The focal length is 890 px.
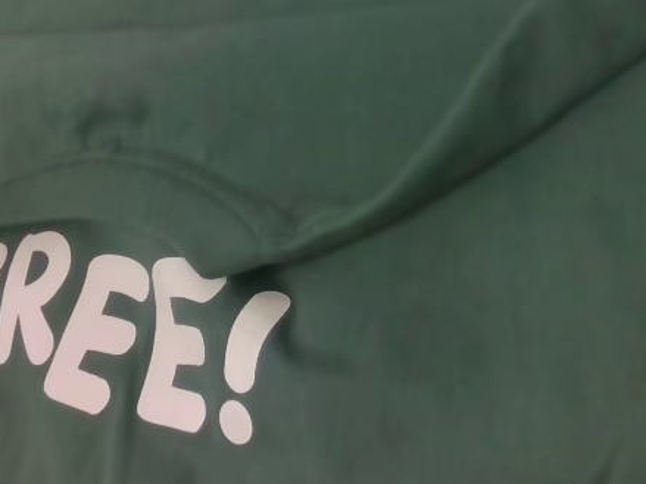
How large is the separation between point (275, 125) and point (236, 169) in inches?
0.81

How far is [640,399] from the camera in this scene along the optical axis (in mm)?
212

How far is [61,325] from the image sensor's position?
13.08 inches

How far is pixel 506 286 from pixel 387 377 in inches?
1.68

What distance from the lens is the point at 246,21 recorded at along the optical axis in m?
0.326

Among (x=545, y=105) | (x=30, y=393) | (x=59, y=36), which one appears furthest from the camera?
(x=59, y=36)

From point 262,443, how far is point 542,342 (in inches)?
3.56

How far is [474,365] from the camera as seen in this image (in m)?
0.236

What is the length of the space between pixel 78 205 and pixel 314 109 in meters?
0.108

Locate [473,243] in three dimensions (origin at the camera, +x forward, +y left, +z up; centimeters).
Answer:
(24.8, -4.2, 0.0)

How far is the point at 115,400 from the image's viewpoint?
30.6 centimetres

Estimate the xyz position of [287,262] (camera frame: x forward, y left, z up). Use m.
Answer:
(0.283, 0.011, -0.006)

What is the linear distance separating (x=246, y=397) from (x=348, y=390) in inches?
1.44

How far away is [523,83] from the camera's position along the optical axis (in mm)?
253

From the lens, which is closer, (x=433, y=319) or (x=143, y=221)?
(x=433, y=319)

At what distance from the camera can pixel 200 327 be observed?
29.4 centimetres

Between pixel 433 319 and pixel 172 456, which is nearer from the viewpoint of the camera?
pixel 433 319

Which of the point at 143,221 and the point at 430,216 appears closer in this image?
the point at 430,216

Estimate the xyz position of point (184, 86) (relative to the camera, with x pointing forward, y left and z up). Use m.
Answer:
(0.333, 0.051, 0.058)

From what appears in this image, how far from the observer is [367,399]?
0.252 m

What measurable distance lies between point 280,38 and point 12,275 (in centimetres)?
14.0

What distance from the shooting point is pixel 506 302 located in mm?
237

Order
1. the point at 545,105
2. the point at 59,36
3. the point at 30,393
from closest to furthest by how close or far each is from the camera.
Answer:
the point at 545,105 → the point at 30,393 → the point at 59,36
